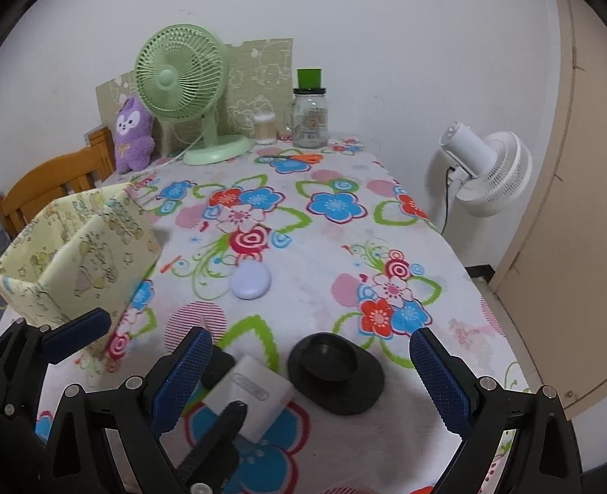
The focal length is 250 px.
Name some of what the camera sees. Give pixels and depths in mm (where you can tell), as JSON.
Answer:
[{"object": "pale lilac puck", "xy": [251, 281], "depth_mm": 225}, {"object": "yellow printed bin", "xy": [80, 257]}, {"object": "white box", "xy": [251, 392], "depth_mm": 131}, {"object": "bench", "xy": [352, 245], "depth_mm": 271}]

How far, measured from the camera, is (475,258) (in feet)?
3.412

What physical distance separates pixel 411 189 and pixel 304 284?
0.705 meters

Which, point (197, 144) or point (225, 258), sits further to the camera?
point (197, 144)

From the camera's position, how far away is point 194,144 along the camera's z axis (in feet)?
1.842

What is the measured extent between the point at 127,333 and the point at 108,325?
8.1cm

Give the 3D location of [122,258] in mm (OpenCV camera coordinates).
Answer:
(-177, 9, 198)

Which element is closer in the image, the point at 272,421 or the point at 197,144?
the point at 272,421

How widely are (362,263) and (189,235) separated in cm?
21.2

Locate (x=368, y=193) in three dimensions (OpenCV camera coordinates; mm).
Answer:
(97, -82, 366)

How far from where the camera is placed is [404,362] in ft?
0.536

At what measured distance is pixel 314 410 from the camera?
14.1 centimetres

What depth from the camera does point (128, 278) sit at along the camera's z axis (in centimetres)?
20.8

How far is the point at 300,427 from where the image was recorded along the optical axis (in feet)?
0.432

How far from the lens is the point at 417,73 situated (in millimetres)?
536

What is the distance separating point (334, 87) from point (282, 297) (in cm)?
59.8

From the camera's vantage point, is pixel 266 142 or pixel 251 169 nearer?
pixel 251 169

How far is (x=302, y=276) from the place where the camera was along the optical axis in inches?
9.36
